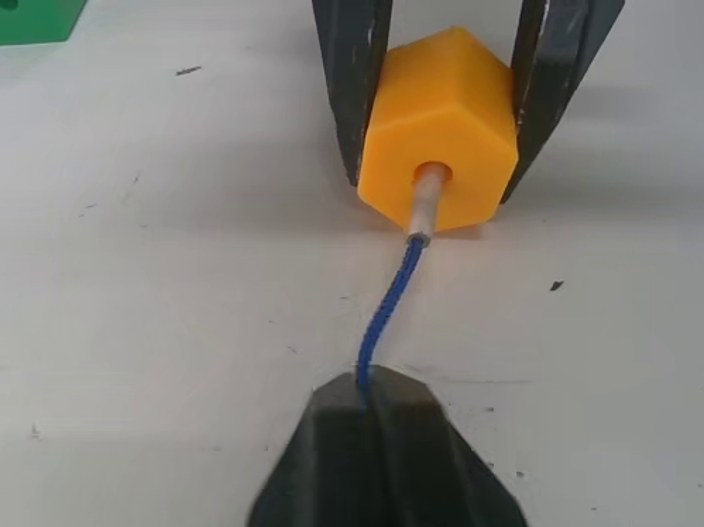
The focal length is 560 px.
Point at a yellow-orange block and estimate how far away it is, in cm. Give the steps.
Location: (443, 109)
Endpoints: (371, 113), (515, 147)
Apparent size = sqrt((515 - 371)^2 + (147 - 113)^2) = 148 px
True size ≈ 2.7 cm
Depth = focal length * true size / apparent size = 560 * 2.7 / 148 = 10.2 cm
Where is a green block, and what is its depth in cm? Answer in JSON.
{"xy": [4, 21], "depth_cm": 17.2}
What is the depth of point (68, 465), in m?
0.100
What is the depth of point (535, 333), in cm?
10.7
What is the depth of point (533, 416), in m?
0.098
